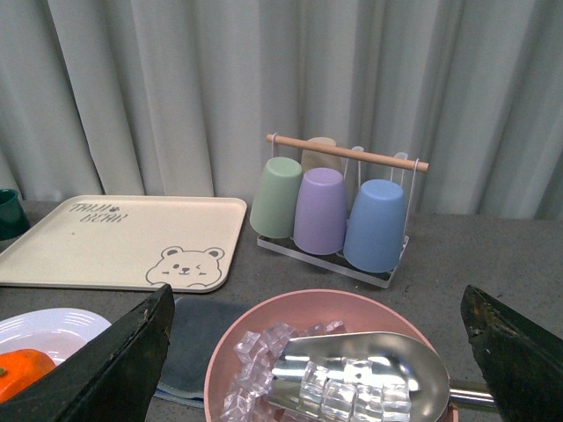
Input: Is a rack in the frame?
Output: Yes
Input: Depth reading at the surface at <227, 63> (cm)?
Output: 58.3 centimeters
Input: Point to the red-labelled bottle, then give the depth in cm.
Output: Not in view
